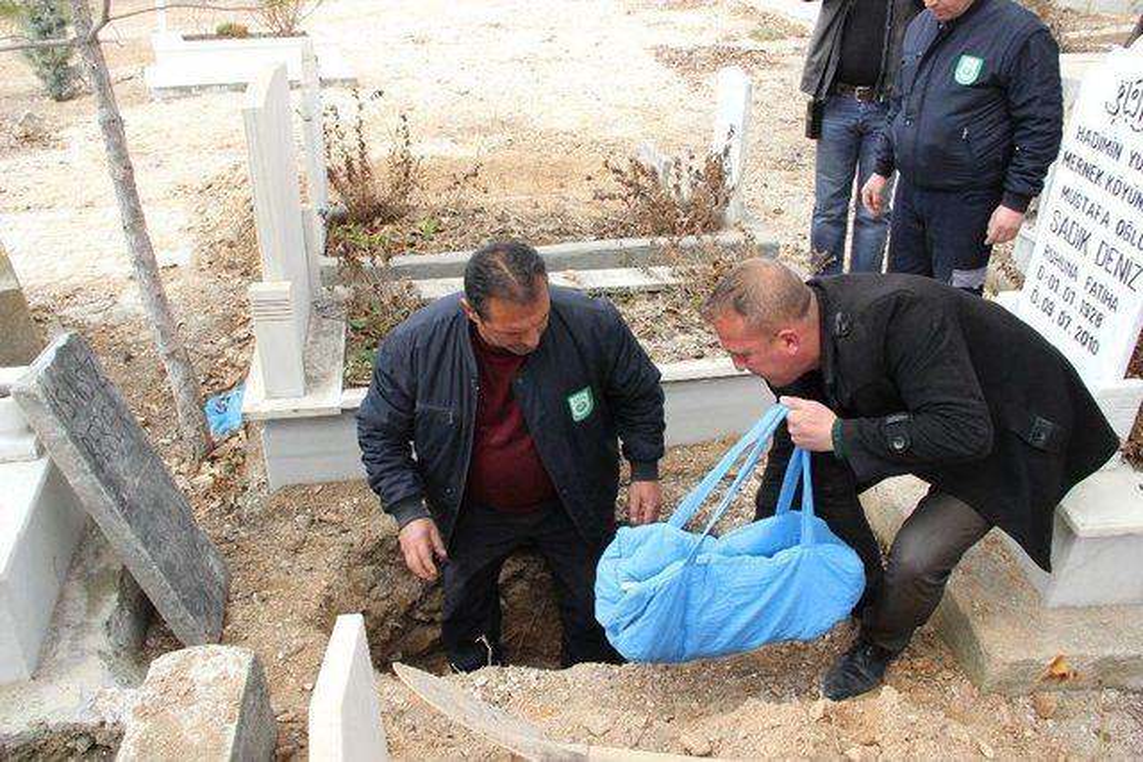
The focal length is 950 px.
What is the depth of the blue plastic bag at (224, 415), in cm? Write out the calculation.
Endpoints: (224, 391), (224, 438)
Physical span ~ 23.5 cm
Span in the image = 438 - 391 = 47 px
Depth = focal length * physical span / span in the image = 950 * 23.5 / 47 = 475.0 cm
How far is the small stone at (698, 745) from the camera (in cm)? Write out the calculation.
Endpoints: (679, 741), (713, 750)
Physical span ~ 9.4 cm
Span in the image = sqrt((713 - 679)**2 + (750 - 741)**2) = 35 px
Depth = focal length * physical span / span in the image = 950 * 9.4 / 35 = 255.1 cm
